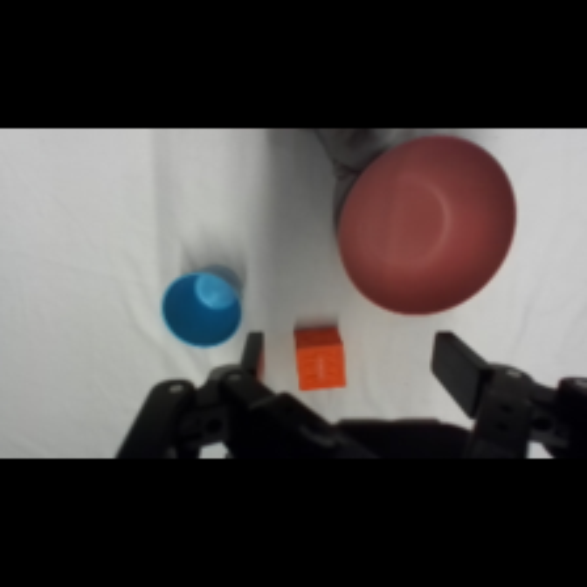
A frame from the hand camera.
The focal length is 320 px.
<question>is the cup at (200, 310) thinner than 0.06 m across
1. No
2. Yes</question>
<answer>1. No</answer>
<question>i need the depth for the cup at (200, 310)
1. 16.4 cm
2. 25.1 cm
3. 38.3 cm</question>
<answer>3. 38.3 cm</answer>
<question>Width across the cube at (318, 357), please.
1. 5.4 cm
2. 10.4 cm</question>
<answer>1. 5.4 cm</answer>
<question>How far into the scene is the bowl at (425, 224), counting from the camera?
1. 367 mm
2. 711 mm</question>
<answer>1. 367 mm</answer>
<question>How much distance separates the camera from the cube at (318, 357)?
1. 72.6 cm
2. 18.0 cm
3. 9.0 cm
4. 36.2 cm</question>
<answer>4. 36.2 cm</answer>
